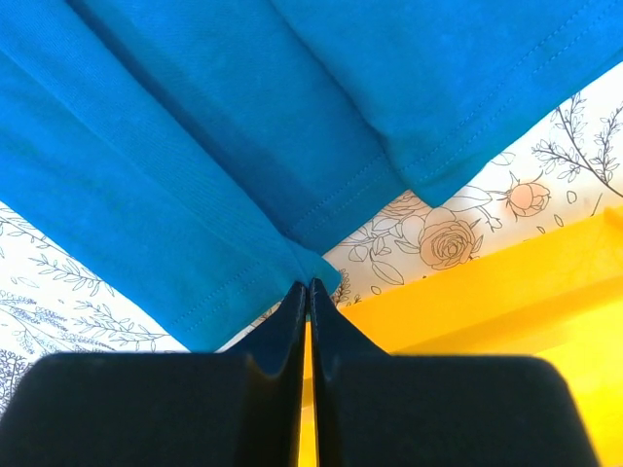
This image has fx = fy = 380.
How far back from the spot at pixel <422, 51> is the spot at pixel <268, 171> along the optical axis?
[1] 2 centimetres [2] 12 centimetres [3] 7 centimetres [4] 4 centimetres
[1] 2 centimetres
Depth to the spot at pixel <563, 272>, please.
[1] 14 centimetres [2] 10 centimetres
[1] 14 centimetres
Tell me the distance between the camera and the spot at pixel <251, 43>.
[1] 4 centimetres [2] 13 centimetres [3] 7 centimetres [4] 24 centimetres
[2] 13 centimetres
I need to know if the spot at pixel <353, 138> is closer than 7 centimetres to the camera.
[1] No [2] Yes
[1] No
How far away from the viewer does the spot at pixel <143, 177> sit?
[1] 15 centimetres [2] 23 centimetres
[1] 15 centimetres
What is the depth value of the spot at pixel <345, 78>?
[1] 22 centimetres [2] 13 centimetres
[2] 13 centimetres
